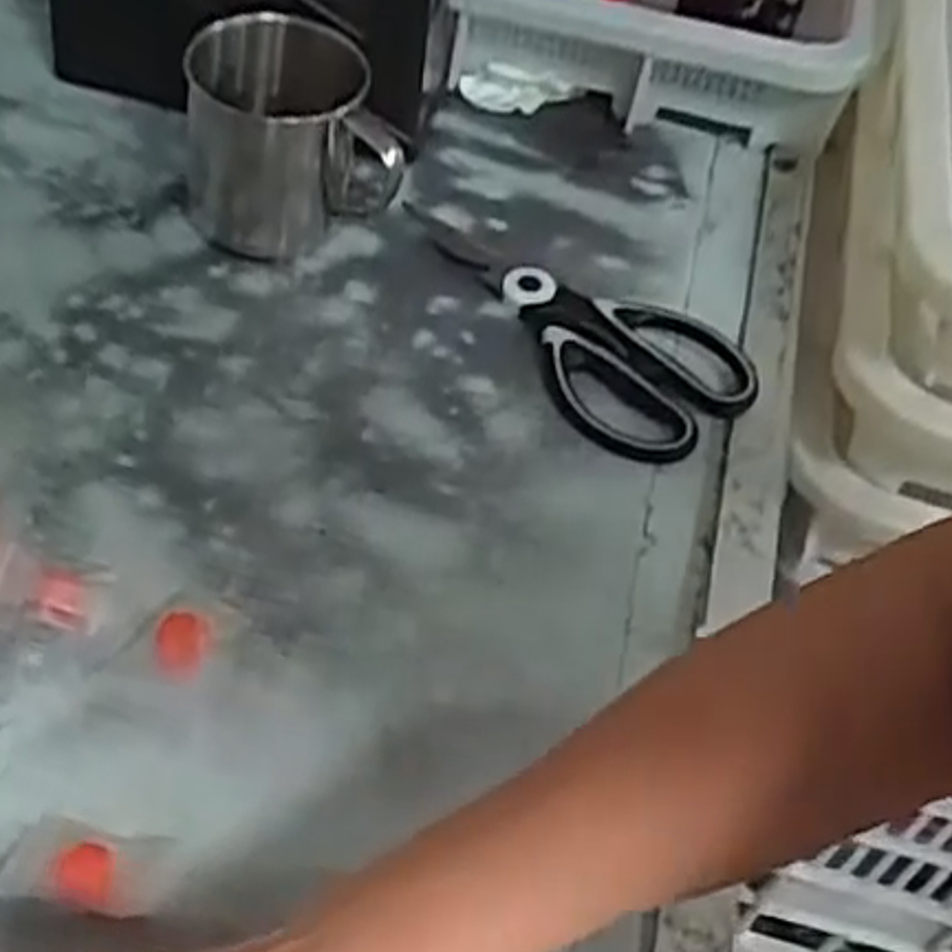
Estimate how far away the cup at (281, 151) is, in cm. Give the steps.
Opposite edges: (275, 11), (275, 261)
True size ≈ 11.6 cm
Size in pixels = 261 - 11 = 250 px
Focal length ≈ 1290 px
Distance = focal length × true size / size in pixels = 1290 × 11.6 / 250 = 59.9 cm
